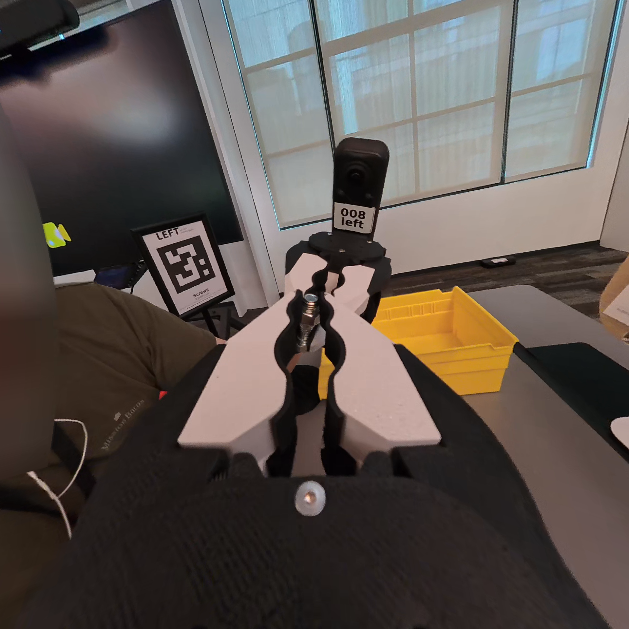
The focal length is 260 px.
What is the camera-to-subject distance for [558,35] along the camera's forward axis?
210.6 cm

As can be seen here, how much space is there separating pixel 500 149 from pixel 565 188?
2.369 feet

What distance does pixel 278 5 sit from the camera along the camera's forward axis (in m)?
2.166

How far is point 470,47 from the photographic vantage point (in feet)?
7.159

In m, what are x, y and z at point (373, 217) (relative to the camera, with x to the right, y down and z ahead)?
(0.056, -0.092, 0.250)

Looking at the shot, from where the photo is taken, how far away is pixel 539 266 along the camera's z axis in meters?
2.502

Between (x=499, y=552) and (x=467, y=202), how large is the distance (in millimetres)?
3184

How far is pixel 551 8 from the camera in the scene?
2.046 m

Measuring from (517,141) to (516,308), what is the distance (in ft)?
9.083

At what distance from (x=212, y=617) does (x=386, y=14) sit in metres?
3.299

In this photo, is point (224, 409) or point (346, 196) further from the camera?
point (346, 196)

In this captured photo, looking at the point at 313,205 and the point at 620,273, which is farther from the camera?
the point at 313,205

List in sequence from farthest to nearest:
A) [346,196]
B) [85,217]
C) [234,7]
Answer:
[234,7], [85,217], [346,196]

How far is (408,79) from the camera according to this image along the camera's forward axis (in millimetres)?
2305

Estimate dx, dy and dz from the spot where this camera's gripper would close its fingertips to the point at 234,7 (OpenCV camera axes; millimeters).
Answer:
(-660, -2537, 2036)

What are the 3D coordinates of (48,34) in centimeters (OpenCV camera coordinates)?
(-108.7, -114.4, 107.7)

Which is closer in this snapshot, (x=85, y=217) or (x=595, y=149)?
(x=85, y=217)

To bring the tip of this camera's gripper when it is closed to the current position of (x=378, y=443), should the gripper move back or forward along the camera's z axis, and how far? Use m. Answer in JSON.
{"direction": "back", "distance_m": 0.089}

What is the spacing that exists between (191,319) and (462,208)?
274.9cm

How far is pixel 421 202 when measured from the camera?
264.8cm

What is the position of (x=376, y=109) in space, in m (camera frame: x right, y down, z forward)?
(0.570, -1.873, 2.412)

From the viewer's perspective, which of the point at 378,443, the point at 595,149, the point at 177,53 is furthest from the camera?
the point at 595,149

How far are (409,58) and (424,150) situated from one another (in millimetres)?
711

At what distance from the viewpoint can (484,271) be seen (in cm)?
266.1

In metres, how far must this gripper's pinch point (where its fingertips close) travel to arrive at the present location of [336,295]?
0.035

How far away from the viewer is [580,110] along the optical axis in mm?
2287

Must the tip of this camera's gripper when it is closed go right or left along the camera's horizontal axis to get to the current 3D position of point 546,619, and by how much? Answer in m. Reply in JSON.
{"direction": "right", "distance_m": 0.034}
